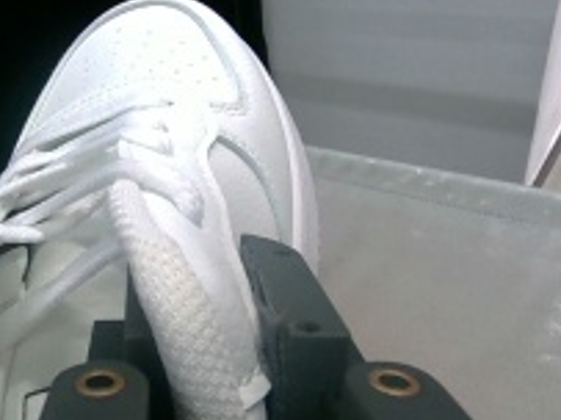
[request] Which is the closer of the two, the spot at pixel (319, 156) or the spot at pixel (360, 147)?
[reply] the spot at pixel (319, 156)
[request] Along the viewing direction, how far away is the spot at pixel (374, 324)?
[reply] 290 millimetres
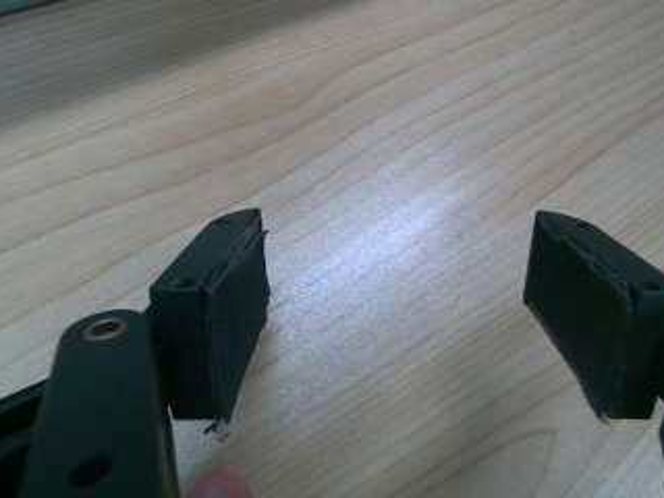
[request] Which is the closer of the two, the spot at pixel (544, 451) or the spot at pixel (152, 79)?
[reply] the spot at pixel (544, 451)
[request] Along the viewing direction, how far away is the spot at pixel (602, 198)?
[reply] 144 millimetres
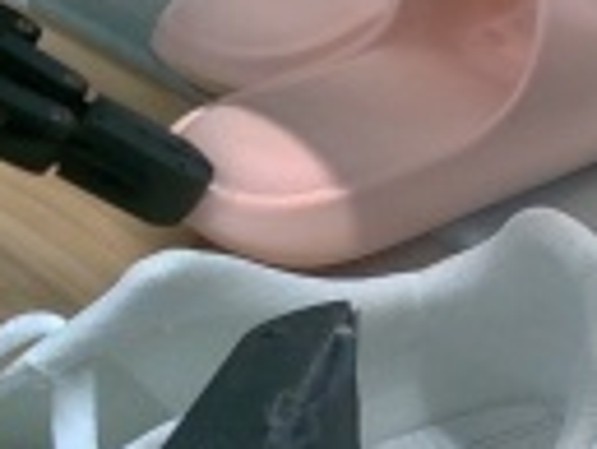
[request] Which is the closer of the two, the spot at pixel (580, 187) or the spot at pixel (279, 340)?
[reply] the spot at pixel (279, 340)
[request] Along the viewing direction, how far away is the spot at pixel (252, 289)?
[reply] 226 millimetres
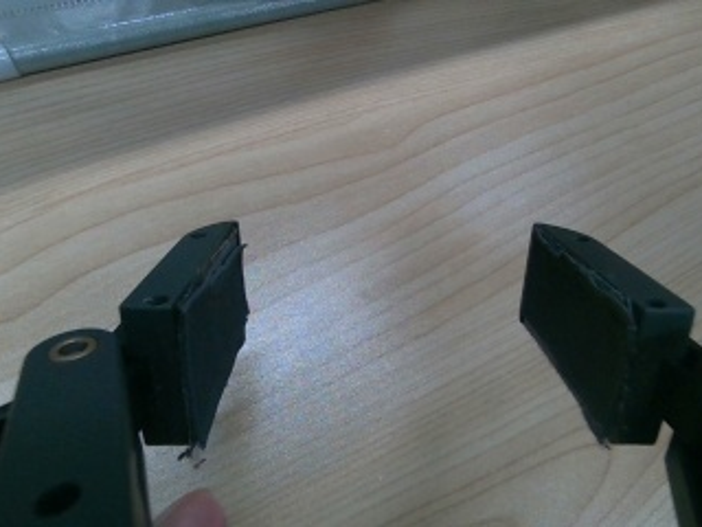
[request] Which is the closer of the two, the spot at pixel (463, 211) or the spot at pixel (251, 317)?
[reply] the spot at pixel (251, 317)
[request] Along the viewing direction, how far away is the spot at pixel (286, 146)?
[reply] 171 millimetres
